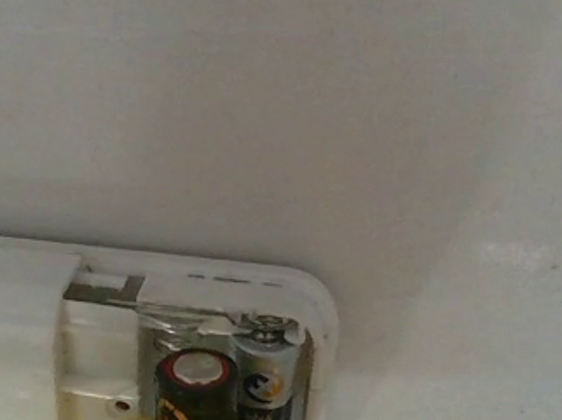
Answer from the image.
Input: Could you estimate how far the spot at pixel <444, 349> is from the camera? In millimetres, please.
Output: about 104 millimetres
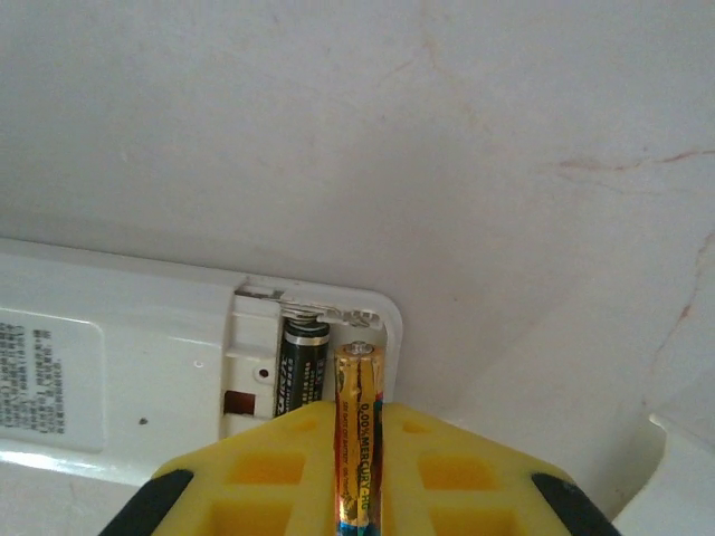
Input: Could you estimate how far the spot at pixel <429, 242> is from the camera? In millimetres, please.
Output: about 99 millimetres
